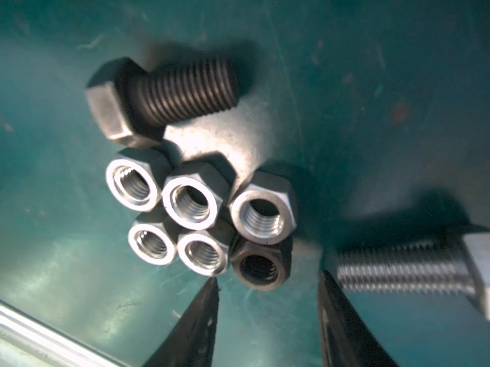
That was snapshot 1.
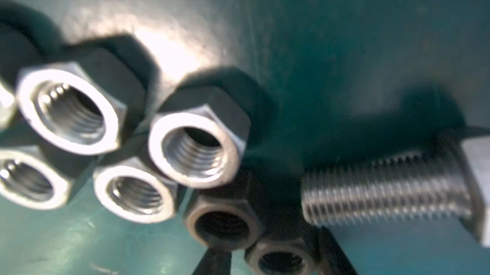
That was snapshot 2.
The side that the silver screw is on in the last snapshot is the right.
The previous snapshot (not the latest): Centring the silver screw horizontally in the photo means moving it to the left.
